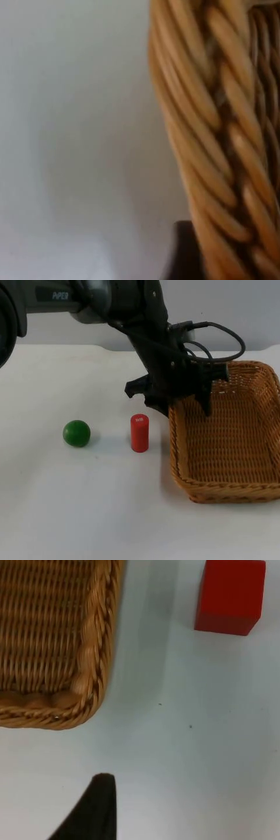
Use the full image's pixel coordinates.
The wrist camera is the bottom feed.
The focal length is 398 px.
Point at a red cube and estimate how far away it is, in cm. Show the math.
Location: (230, 594)
Opposite edges: (199, 592), (262, 599)
Apparent size = sqrt((262 - 199)^2 + (599 - 592)^2) = 63 px
Real size ≈ 5.1 cm
Distance from the camera = focal length * real size / apparent size = 398 * 5.1 / 63 = 32.2 cm
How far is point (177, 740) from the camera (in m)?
0.358
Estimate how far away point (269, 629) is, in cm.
37.5
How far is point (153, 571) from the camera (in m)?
0.393
